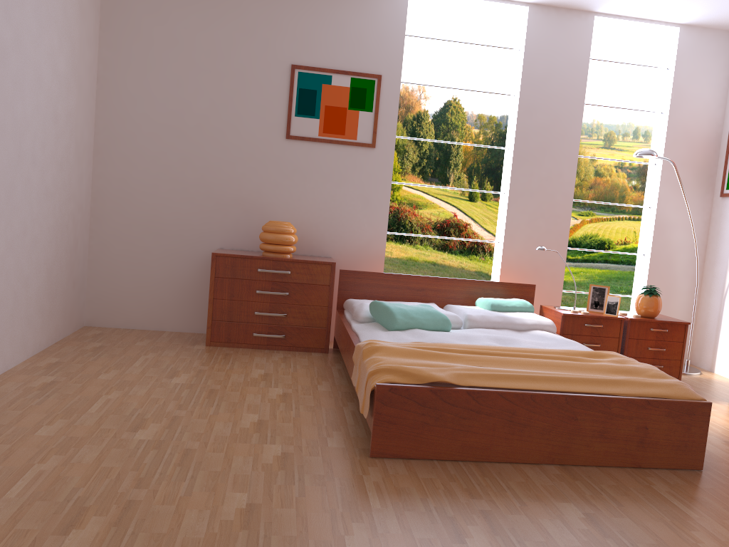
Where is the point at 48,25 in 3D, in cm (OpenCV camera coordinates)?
(-170, -134, 340)

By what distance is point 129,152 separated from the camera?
14.3 feet

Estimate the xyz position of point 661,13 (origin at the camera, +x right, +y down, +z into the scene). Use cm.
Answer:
(216, -189, 459)

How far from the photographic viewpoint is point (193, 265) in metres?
4.50

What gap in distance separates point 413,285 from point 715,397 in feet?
6.73

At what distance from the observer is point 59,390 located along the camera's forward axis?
2.97 m

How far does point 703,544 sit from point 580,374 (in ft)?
2.87

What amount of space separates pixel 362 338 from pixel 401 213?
11.7 feet

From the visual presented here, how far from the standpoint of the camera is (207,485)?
2116 millimetres

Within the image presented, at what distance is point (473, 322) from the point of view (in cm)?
391

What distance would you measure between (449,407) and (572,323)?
196cm

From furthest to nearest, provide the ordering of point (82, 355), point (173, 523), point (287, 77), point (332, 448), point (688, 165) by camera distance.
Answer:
point (688, 165) > point (287, 77) > point (82, 355) > point (332, 448) > point (173, 523)

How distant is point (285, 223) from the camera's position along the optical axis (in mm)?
4266

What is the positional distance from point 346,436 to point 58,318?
7.27ft

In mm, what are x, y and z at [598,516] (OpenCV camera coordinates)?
(793, 825, 2141)

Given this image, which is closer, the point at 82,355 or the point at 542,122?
the point at 82,355

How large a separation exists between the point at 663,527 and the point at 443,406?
0.85 m

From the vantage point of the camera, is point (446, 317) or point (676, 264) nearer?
point (446, 317)

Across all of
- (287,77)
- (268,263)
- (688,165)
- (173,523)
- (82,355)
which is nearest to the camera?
(173,523)

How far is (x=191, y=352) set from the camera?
396 cm

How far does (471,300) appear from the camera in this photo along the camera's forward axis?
4.52m

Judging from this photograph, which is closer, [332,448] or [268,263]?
[332,448]

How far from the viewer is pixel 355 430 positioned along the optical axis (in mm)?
2786
